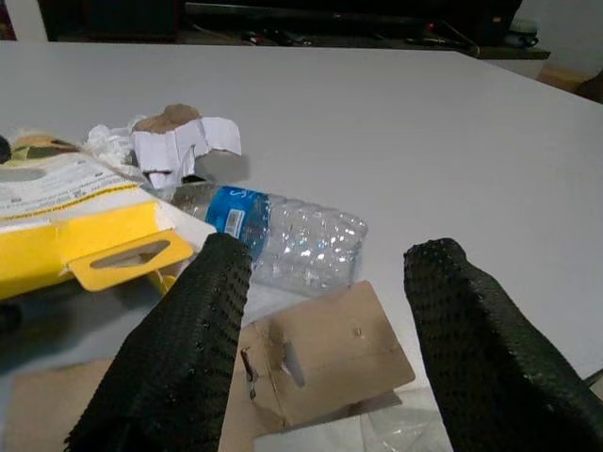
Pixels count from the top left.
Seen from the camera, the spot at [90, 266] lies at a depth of 5.9 in.
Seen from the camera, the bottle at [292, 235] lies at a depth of 8.4 in.
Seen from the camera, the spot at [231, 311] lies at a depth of 3.2 in.
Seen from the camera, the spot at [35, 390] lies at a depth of 5.4 in.
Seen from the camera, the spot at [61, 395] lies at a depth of 5.4 in.
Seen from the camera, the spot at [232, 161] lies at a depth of 13.5 in.
